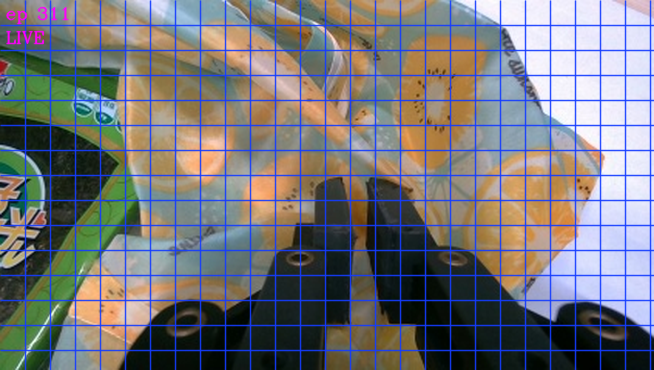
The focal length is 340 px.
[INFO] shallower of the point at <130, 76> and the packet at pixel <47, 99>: The point at <130, 76>.
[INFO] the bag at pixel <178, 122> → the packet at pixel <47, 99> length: 7 cm.
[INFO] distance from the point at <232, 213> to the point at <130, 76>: 5 cm.
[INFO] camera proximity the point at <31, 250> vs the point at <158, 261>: The point at <158, 261>.
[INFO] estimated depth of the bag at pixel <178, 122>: 9 cm.
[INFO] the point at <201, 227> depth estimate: 9 cm.
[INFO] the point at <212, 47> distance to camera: 8 cm.
